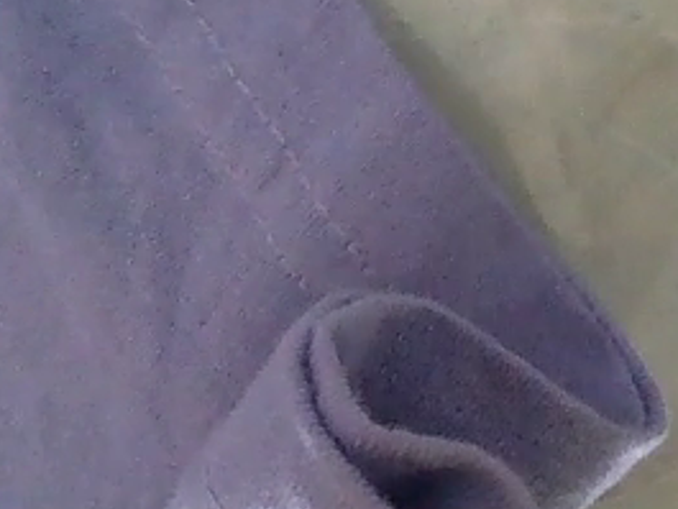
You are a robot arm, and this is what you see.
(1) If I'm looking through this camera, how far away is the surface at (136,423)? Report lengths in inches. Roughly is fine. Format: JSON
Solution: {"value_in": 5}
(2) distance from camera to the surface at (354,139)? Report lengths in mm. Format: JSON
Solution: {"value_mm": 110}
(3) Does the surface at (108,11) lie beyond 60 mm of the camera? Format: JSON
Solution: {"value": true}
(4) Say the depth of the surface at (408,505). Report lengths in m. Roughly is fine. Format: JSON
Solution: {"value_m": 0.10}
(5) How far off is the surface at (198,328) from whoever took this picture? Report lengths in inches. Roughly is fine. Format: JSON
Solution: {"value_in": 5}
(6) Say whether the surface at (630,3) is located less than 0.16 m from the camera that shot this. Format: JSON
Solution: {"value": true}
